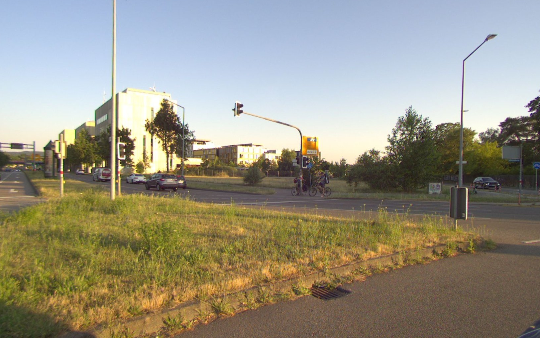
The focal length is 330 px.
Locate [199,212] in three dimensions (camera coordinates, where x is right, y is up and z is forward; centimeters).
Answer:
(-223, -132, 1033)

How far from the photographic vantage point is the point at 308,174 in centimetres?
3413

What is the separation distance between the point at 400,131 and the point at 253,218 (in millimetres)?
26845

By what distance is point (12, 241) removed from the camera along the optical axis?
18.6 feet

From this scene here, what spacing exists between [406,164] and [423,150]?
2152 millimetres

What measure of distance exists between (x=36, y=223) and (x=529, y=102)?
72588mm

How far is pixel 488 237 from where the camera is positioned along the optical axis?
802 centimetres

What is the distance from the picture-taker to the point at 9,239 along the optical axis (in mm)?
5876

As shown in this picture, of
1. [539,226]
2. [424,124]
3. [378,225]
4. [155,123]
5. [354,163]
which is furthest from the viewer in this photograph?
[155,123]

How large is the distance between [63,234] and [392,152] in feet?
98.7

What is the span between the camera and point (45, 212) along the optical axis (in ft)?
32.4

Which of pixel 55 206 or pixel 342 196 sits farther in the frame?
pixel 342 196

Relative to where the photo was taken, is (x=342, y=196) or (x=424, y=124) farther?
(x=424, y=124)

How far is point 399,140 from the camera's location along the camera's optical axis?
32.1 m

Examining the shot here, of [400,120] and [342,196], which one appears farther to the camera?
[400,120]

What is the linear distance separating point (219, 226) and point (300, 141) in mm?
19103

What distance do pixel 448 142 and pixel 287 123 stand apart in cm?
6745

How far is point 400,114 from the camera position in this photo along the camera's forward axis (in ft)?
105

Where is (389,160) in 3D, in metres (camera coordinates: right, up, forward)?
(11.13, 0.79, 31.10)

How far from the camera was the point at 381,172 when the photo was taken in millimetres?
29943

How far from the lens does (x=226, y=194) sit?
25875 millimetres

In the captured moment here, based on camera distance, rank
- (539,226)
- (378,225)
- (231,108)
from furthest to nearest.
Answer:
1. (231,108)
2. (539,226)
3. (378,225)

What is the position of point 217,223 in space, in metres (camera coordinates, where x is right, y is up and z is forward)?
(-1.37, -1.35, 8.48)
